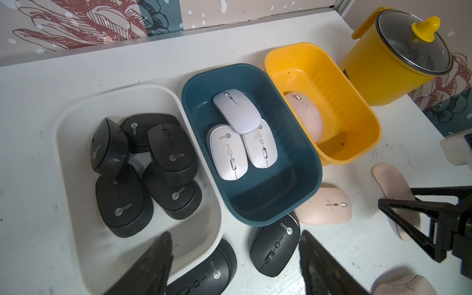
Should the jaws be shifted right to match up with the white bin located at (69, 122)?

no

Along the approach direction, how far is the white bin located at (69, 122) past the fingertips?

0.151 m or so.

